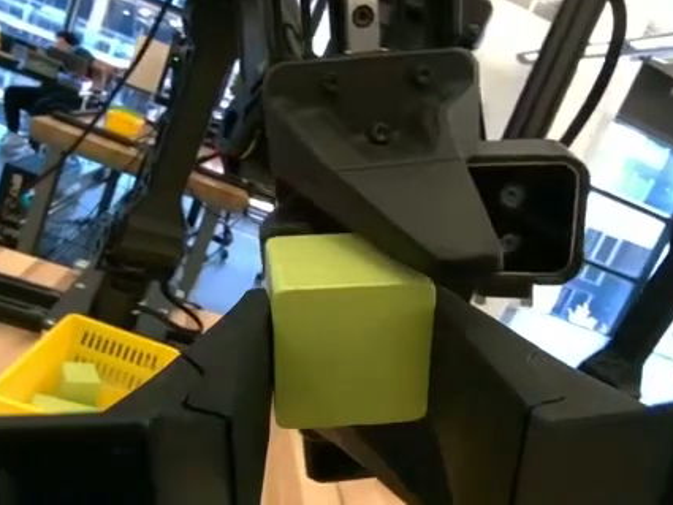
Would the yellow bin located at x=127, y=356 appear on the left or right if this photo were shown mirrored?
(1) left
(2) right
2
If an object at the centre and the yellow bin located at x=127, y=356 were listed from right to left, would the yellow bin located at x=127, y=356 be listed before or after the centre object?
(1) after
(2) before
1
